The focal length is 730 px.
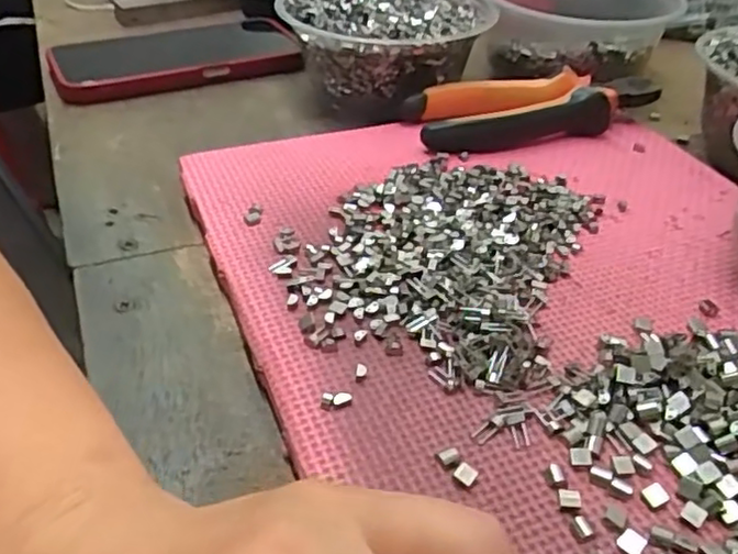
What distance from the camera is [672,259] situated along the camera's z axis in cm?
33.2

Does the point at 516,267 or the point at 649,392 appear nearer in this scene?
the point at 649,392

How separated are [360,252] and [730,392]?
0.503 feet

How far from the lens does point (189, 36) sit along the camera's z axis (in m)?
0.546

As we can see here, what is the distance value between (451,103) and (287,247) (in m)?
0.168

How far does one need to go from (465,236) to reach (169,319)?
0.134 m

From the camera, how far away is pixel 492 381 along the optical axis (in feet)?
0.856

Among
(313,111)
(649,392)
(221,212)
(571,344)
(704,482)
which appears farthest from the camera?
(313,111)

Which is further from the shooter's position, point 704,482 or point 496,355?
point 496,355

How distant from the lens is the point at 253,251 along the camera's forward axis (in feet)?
1.047

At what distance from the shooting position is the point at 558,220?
1.122ft

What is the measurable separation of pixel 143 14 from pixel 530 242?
404 millimetres

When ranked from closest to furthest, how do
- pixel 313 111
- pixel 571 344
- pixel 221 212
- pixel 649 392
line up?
pixel 649 392 → pixel 571 344 → pixel 221 212 → pixel 313 111

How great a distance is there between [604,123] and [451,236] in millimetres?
157

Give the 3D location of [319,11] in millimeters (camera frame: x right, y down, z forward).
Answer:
(-31, -164, 448)

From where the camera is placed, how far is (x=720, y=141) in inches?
16.74

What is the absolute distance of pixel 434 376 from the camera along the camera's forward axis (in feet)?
0.867

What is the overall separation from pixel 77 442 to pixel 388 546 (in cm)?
8.9

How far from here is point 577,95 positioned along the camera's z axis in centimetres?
41.4

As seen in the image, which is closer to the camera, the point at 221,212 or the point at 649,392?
the point at 649,392

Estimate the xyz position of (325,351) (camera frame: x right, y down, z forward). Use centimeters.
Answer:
(-1.6, 2.8, 27.3)

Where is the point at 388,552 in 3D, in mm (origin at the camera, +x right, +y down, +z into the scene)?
(4, 50, 133)

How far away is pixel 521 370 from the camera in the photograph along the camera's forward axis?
26.5 centimetres
